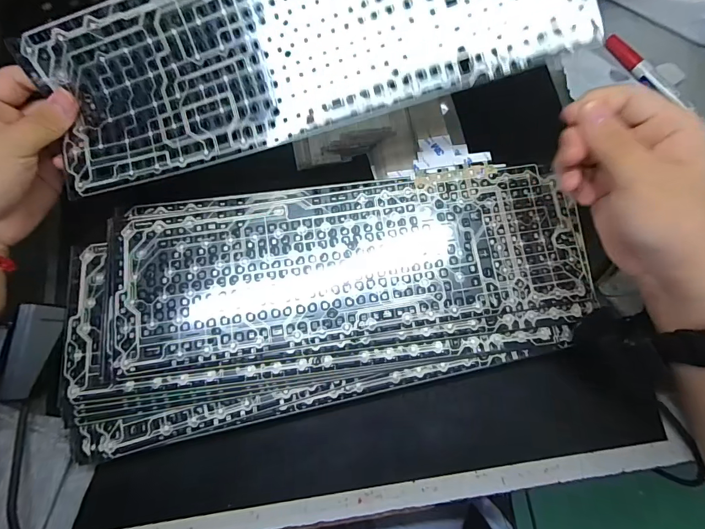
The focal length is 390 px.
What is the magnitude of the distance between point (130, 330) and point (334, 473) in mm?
188

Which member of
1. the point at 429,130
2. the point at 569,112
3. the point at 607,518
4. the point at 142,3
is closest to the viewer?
the point at 569,112

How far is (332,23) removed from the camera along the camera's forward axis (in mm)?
251

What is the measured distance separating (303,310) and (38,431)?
21.1cm

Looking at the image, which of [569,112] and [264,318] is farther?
[264,318]

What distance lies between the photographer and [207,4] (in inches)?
10.19

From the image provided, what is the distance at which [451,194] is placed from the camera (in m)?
0.321

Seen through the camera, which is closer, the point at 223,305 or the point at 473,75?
the point at 473,75

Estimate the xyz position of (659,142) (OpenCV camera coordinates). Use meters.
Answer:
(0.181, -0.072, 0.223)

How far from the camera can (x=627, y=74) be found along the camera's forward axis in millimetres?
400

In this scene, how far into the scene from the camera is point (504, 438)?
12.12 inches

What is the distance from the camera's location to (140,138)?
28.9 cm

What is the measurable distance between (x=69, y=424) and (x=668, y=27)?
0.676m

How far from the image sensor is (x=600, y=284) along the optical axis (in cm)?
34.2

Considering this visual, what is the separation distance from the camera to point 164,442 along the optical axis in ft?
0.927

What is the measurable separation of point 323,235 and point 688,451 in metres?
0.342

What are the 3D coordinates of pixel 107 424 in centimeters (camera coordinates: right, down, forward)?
(-17.3, 11.3, 28.4)

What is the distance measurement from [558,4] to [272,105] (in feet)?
0.620

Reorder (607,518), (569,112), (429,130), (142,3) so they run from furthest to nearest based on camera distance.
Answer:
(607,518) > (429,130) > (142,3) > (569,112)

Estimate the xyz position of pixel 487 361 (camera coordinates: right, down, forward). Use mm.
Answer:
(104, 75, 298)

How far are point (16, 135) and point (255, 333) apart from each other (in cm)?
21.4

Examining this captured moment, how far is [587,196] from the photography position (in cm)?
25.9

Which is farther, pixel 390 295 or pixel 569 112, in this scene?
pixel 390 295
